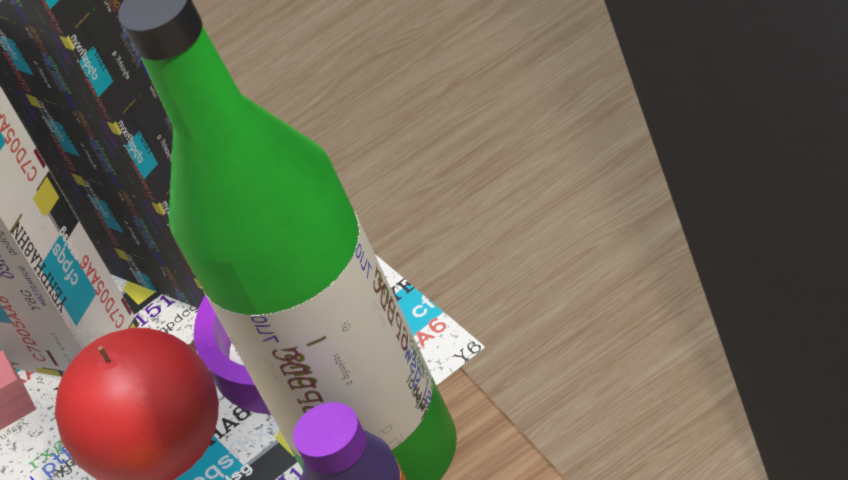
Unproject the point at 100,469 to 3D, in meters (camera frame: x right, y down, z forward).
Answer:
(-0.156, 0.111, 1.239)

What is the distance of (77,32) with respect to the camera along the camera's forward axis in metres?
1.206

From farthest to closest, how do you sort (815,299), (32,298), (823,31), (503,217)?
(503,217)
(815,299)
(823,31)
(32,298)

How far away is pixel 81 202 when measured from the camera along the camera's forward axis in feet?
4.393

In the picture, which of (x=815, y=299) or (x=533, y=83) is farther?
(x=533, y=83)

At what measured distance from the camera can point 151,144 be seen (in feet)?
4.154

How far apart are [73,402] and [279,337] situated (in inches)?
6.10

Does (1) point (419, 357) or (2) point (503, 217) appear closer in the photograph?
(1) point (419, 357)

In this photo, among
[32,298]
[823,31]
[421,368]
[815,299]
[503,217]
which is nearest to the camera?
[421,368]

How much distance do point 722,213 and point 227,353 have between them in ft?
2.145

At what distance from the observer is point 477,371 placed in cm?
250.9

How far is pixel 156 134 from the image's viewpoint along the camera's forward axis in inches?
49.88

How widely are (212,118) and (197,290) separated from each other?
282mm

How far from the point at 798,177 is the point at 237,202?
69.1 centimetres

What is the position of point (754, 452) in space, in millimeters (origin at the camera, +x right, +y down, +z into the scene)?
(301, 194, 2340)

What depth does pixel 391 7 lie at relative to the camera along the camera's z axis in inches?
115.11

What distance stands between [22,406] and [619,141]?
55.40 inches

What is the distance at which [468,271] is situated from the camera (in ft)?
8.545

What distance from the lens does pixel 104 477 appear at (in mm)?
1244

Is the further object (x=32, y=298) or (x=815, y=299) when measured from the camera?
(x=815, y=299)

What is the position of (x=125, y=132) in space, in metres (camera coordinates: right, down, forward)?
(-0.145, -0.052, 1.249)

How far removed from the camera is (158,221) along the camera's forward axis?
1.297 m

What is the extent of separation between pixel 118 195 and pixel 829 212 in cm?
56.4
